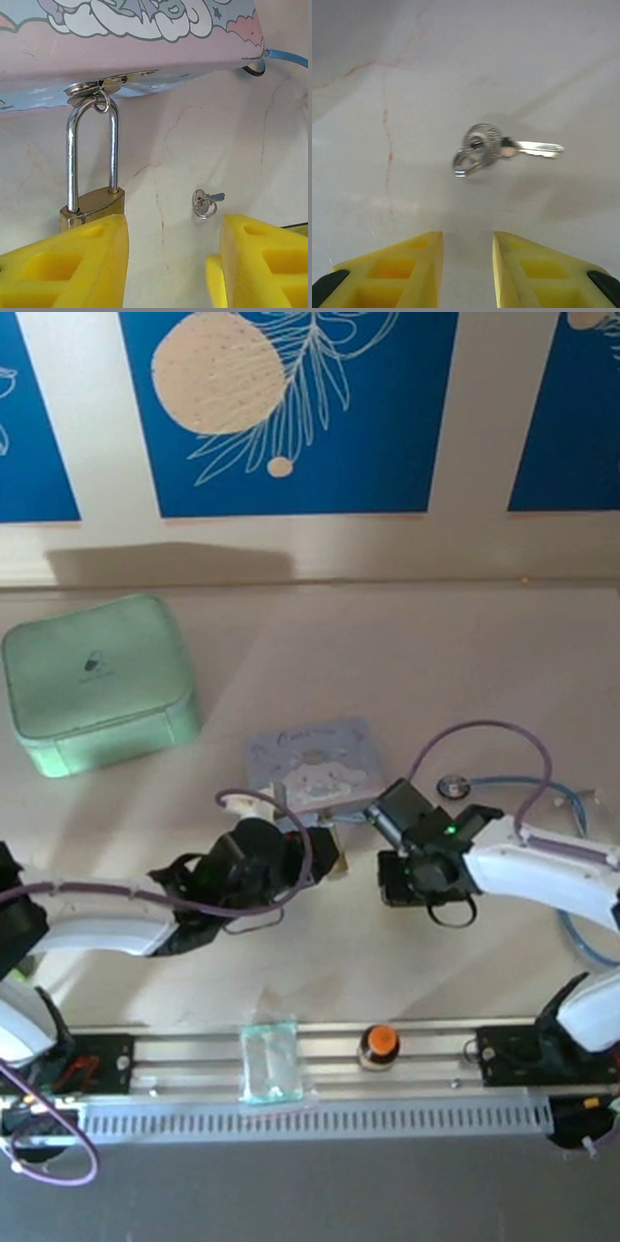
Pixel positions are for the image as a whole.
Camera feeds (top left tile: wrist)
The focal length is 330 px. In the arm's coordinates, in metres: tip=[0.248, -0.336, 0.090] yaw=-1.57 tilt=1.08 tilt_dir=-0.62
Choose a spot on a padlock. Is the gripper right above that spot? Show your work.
Padlock: pixel (92, 203)
Going straight down, the gripper lands at: (49, 231)
Gap right in the image: about 0.008 m
Gap up in the image: about 0.011 m
Image right, in the arm's axes = (cos(yaw), sin(yaw)) = (cos(-1.57), sin(-1.57)) = (0.001, -1.000)
Image up, in the arm's axes = (-sin(yaw), cos(yaw)) = (1.000, 0.001)
Move = gap right * image right + gap up * image up = 0.008 * (0.001, -1.000) + 0.011 * (1.000, 0.001) = (0.011, -0.008) m
Goal = tip + move = (0.248, -0.336) + (0.011, -0.008) = (0.259, -0.344) m
Length of the move = sqrt(0.011^2 + (-0.008)^2) = 0.014 m
Lined up (within 0.02 m)? 0.014 < 0.02, so yes
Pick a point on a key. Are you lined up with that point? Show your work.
Key: pixel (203, 203)
Going straight down, the gripper lands at: (49, 231)
Gap right in the image: about 0.105 m
Gap up in the image: about 0.016 m
Image right, in the arm's axes = (cos(yaw), sin(yaw)) = (cos(-1.57), sin(-1.57)) = (0.001, -1.000)
Image up, in the arm's axes = (-sin(yaw), cos(yaw)) = (1.000, 0.001)
Move = gap right * image right + gap up * image up = 0.105 * (0.001, -1.000) + 0.016 * (1.000, 0.001) = (0.016, -0.105) m
Goal = tip + move = (0.248, -0.336) + (0.016, -0.105) = (0.264, -0.441) m
Length of the move = sqrt(0.016^2 + (-0.105)^2) = 0.106 m
Lined up (within 0.02 m)? 0.106 >= 0.02, so no
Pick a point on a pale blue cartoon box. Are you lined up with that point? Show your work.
Pale blue cartoon box: pixel (152, 36)
Going straight down, the gripper lands at: (49, 231)
Gap right in the image: about -0.012 m, after correcting for the viewing angle (in raw pixels, the point is right of the landing spot)
Gap up in the image: about 0.059 m
Image right, in the arm's axes = (cos(yaw), sin(yaw)) = (cos(-1.57), sin(-1.57)) = (0.001, -1.000)
Image up, in the arm's axes = (-sin(yaw), cos(yaw)) = (1.000, 0.001)
Move = gap right * image right + gap up * image up = -0.012 * (0.001, -1.000) + 0.059 * (1.000, 0.001) = (0.059, 0.012) m
Goal = tip + move = (0.248, -0.336) + (0.059, 0.012) = (0.307, -0.324) m
Length of the move = sqrt(0.059^2 + 0.012^2) = 0.060 m
Lined up (within 0.02 m)? 0.060 >= 0.02, so no
